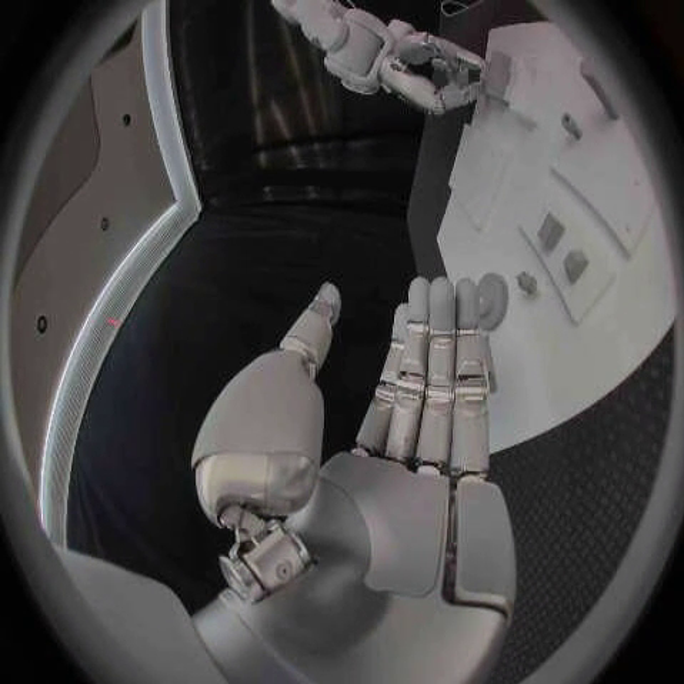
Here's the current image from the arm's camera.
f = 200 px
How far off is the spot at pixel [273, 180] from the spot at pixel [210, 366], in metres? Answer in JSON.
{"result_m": 1.17}

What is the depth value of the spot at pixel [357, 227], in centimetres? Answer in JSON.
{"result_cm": 119}

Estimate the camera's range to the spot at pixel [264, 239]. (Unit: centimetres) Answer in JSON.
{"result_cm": 116}

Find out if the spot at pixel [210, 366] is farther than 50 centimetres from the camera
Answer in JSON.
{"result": true}

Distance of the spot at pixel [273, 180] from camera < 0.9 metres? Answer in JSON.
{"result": false}

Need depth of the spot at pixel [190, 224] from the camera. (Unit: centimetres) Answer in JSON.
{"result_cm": 132}

